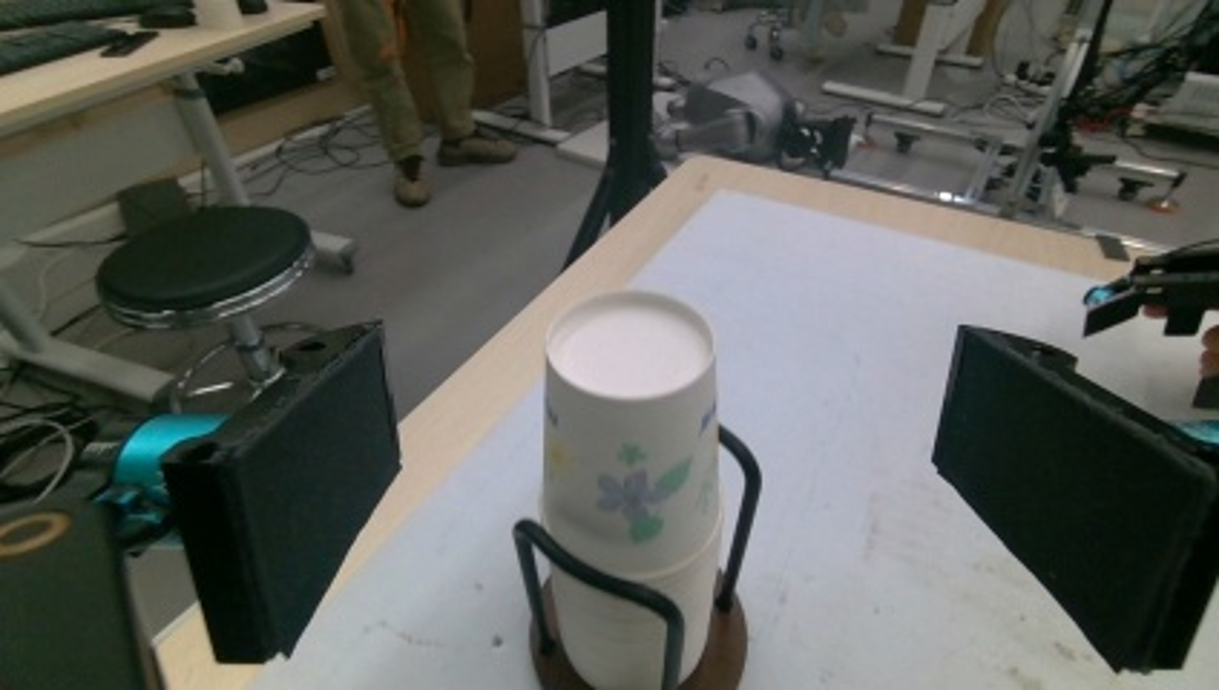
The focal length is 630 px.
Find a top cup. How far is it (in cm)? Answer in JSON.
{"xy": [633, 424], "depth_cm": 17.9}
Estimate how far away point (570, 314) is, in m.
0.206
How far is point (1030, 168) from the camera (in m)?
1.659
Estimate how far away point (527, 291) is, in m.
1.615
